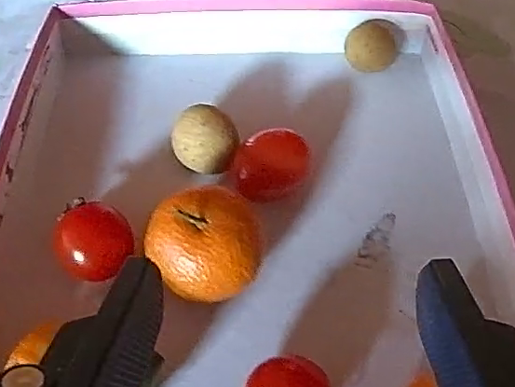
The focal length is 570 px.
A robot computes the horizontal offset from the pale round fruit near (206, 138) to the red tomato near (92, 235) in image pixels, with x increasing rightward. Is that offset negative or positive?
Negative

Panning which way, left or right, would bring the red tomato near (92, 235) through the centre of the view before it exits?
Left

